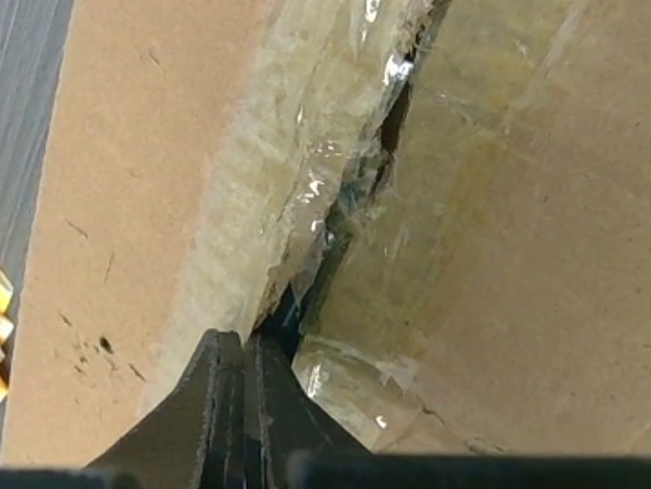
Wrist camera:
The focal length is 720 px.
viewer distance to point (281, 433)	9.0 centimeters.
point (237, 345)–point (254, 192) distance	3.1 centimeters.
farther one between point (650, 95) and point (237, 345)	Point (237, 345).
